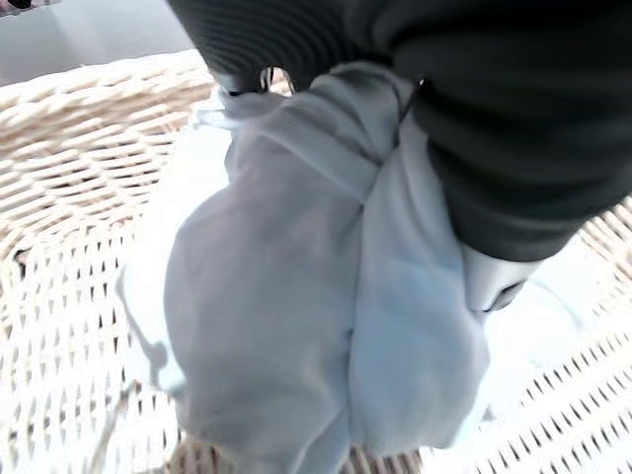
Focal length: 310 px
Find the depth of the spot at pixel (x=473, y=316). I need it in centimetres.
8.3cm
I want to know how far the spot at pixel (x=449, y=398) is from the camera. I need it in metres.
0.081m
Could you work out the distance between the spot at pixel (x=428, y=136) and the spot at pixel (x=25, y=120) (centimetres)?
18.9cm
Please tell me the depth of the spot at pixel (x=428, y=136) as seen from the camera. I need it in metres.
0.068m
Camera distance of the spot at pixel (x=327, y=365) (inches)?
3.6in
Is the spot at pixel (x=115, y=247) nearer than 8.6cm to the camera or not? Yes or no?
no
